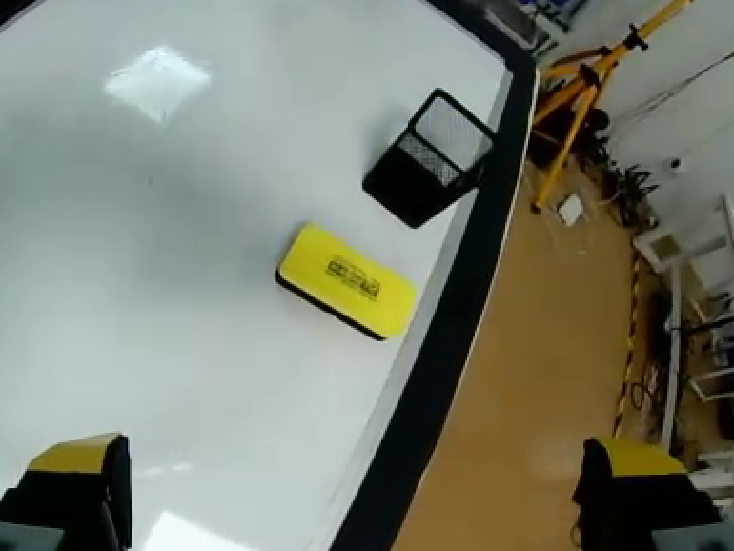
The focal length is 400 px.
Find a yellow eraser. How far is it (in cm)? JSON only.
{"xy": [353, 288], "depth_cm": 31.3}
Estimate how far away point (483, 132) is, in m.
0.34
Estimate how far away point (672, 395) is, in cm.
157.0
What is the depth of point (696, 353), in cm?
215.5
